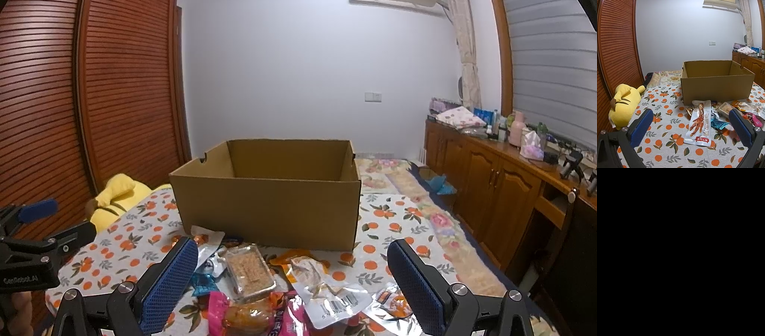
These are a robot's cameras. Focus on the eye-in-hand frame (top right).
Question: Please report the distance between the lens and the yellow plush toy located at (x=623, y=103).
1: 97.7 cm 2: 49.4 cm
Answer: 2: 49.4 cm

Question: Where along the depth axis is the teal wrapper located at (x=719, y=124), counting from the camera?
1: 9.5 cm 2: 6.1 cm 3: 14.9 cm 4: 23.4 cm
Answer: 4: 23.4 cm

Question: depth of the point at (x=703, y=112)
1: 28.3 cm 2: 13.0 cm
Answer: 1: 28.3 cm

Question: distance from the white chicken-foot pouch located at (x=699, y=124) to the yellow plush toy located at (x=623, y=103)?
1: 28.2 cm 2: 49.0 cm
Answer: 2: 49.0 cm

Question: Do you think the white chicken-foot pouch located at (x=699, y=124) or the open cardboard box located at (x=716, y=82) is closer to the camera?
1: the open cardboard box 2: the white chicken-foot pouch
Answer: 2: the white chicken-foot pouch

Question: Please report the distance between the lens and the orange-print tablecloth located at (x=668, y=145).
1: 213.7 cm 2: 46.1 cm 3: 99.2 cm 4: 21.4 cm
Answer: 4: 21.4 cm

